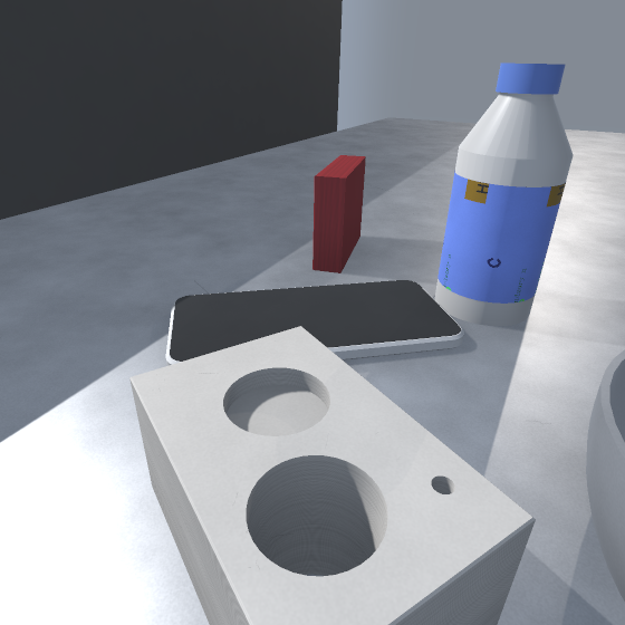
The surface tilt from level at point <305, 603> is 0°.
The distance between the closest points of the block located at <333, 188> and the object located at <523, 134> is 7 cm.
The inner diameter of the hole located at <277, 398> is 3 cm.
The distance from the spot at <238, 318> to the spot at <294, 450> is 15 cm.
